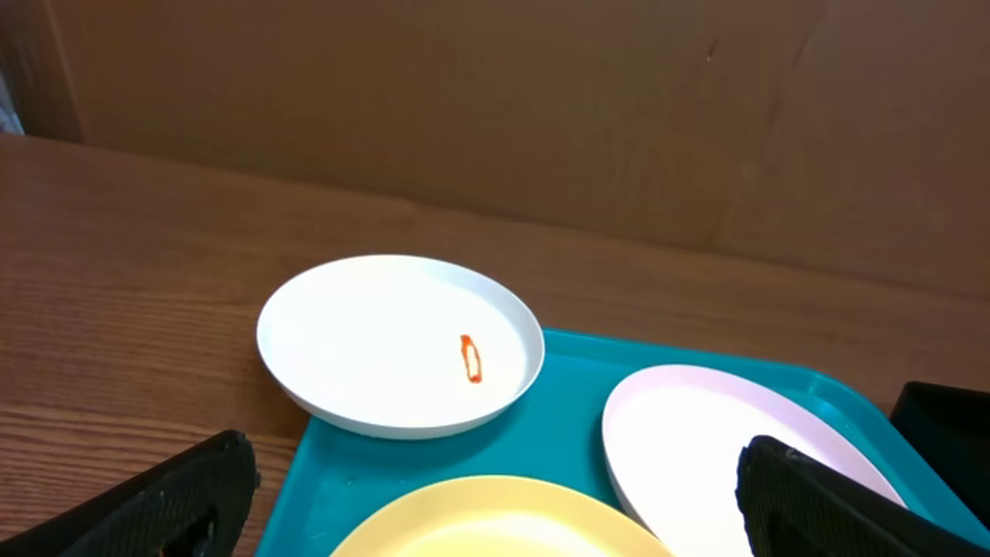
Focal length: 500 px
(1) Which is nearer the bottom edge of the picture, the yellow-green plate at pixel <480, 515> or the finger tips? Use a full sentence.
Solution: The yellow-green plate at pixel <480, 515> is closer to the bottom edge than the finger tips.
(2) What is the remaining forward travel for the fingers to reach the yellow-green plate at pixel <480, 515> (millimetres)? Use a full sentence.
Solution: In the gripper's forward direction, the gap from the tips to the yellow-green plate at pixel <480, 515> measures 104 millimetres.
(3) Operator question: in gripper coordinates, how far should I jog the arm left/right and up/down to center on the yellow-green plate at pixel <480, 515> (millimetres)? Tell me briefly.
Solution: Go 8 millimetres to the left and 146 millimetres down.
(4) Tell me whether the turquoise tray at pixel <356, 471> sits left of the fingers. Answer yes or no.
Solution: Yes
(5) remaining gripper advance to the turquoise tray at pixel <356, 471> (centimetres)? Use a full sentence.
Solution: Along the gripper's pointing direction, the turquoise tray at pixel <356, 471> lies ahead of the fingertips by 12.8 centimetres.
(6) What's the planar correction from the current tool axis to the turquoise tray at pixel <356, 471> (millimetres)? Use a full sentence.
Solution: It's 76 millimetres to the left and 141 millimetres down in the gripper's frame.
